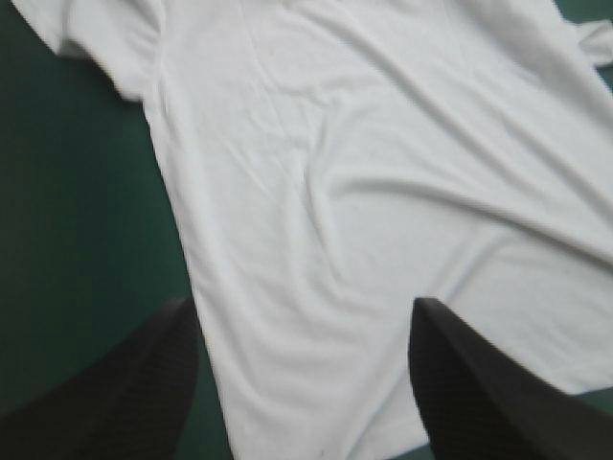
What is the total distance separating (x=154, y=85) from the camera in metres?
0.481

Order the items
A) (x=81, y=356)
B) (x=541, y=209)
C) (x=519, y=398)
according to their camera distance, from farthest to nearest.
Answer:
(x=541, y=209) > (x=81, y=356) > (x=519, y=398)

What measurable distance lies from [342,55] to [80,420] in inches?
19.95

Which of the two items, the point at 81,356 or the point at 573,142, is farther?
the point at 573,142

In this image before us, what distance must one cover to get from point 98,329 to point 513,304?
1.155ft

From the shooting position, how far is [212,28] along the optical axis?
52.2 cm

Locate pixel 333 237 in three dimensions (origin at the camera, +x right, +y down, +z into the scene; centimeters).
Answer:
(2.8, 2.8, 43.1)

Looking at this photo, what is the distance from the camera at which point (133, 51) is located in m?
0.500

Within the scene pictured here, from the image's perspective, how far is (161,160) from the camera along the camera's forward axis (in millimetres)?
448

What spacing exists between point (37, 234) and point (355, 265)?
273 millimetres

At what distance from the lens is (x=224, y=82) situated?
0.495m

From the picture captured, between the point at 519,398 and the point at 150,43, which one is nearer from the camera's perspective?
the point at 519,398

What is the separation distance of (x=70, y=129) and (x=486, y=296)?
16.25 inches

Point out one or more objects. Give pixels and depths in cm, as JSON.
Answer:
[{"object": "T-shirt", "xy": [383, 172], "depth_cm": 46.4}]

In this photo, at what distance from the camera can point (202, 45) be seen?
51.1 cm

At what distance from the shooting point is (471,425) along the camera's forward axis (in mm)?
83

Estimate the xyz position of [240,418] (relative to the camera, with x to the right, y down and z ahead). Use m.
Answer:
(-0.047, 0.160, 0.360)

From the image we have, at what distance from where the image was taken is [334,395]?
37.2cm
